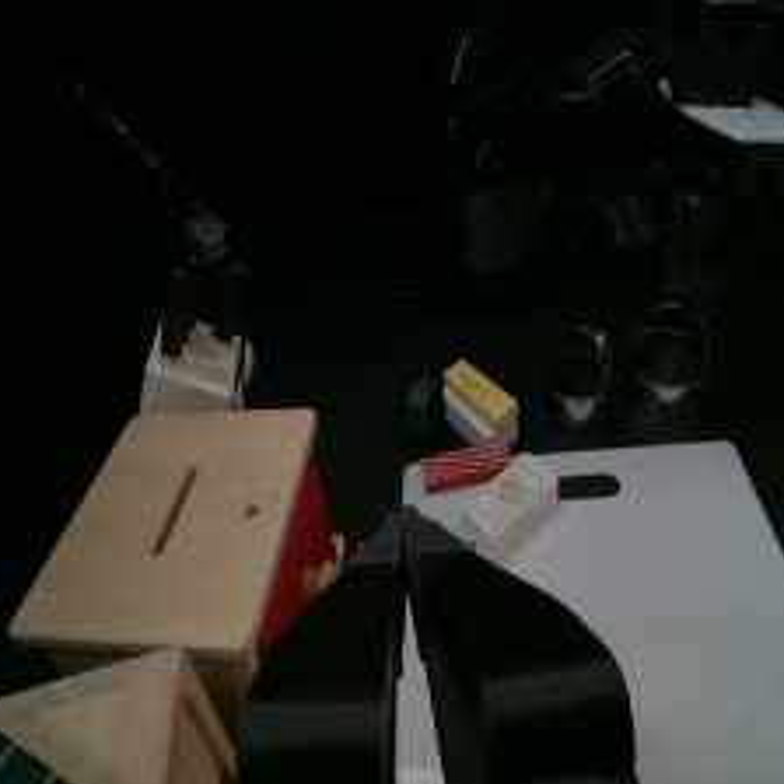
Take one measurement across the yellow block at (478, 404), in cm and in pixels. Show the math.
Real size ≈ 6.2 cm
Edge pixels: (446, 404), (516, 404)
Size in pixels = 516 - 446 = 70 px
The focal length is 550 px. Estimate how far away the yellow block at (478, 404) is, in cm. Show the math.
Distance from the camera = focal length × real size / size in pixels = 550 × 6.2 / 70 = 48.7 cm
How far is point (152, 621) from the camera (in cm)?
29.4
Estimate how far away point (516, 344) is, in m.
0.573
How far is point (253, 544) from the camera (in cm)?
31.5
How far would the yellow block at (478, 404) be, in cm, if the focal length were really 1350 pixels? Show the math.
Distance from the camera = focal length × real size / size in pixels = 1350 × 6.2 / 70 = 119.6 cm
